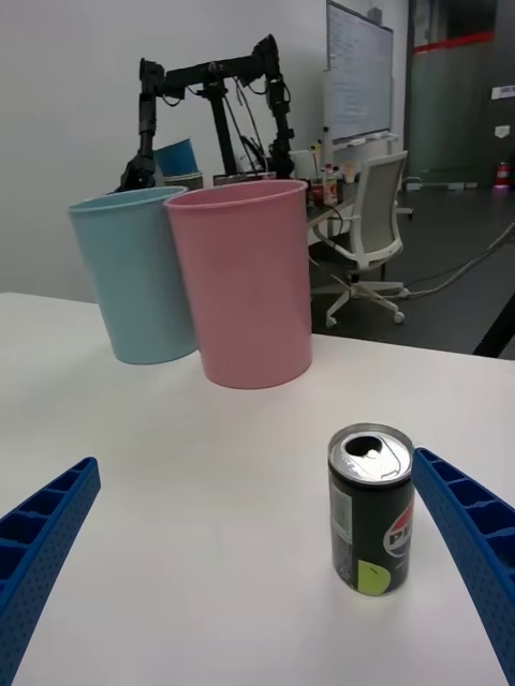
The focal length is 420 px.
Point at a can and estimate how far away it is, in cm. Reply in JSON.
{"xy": [371, 507], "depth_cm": 23.6}
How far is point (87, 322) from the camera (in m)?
0.784
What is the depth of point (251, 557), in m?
0.311
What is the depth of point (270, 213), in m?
0.422
